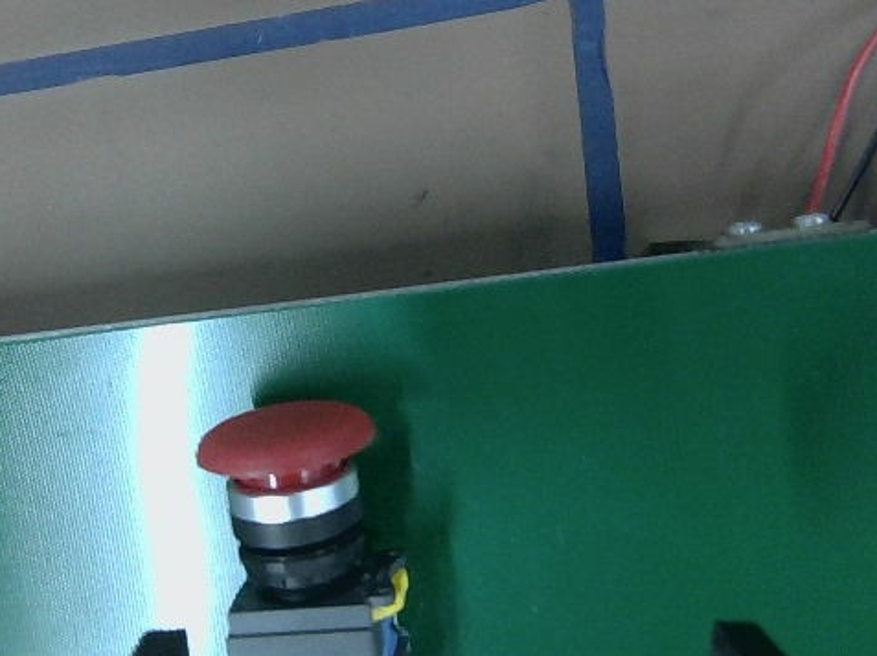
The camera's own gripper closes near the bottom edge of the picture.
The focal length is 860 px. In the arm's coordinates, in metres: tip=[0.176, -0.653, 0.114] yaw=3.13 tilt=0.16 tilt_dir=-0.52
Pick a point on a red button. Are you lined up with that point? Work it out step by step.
Red button: at (291, 447)
Going straight down, the gripper lands at: (459, 570)
Offset right in the image: about -0.032 m
Offset up in the image: about 0.035 m
Image right, in the arm's axes = (cos(yaw), sin(yaw)) = (cos(3.13), sin(3.13)) = (-1.000, 0.012)
Image up, in the arm's axes = (-sin(yaw), cos(yaw)) = (-0.012, -1.000)
Move = offset right * image right + offset up * image up = -0.032 * (-1.000, 0.012) + 0.035 * (-0.012, -1.000) = (0.032, -0.035) m
New position = tip + move = (0.176, -0.653) + (0.032, -0.035) = (0.208, -0.688) m
Length of the move = sqrt(0.032^2 + (-0.035)^2) = 0.047 m
Lined up (within 0.02 m)? 0.047 >= 0.02, so no
